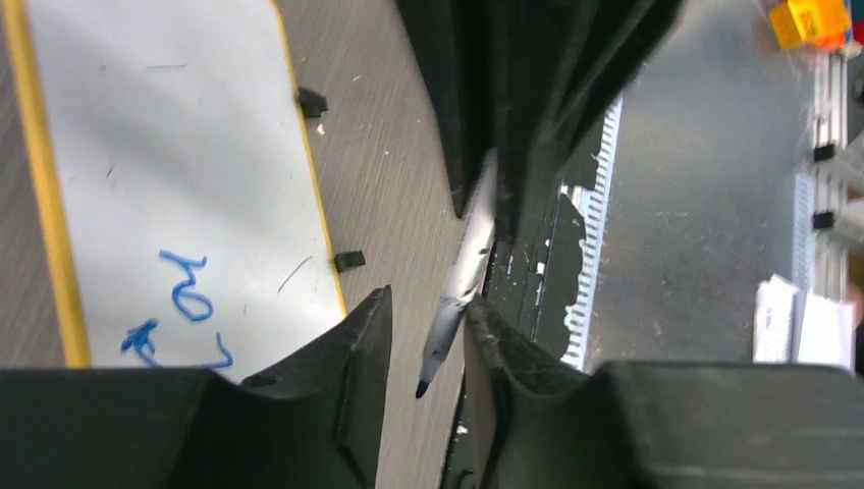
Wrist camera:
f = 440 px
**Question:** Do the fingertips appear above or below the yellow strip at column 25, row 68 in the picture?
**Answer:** Below

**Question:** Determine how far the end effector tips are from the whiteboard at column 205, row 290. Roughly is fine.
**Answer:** Approximately 13 centimeters

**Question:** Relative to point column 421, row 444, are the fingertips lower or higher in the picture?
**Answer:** Higher

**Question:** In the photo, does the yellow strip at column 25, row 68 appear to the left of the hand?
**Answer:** Yep

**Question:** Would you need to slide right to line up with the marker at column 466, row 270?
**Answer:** Yep

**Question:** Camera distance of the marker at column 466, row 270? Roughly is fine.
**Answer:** Approximately 13 centimeters

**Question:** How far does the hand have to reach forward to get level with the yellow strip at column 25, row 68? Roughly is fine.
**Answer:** Approximately 7 centimeters

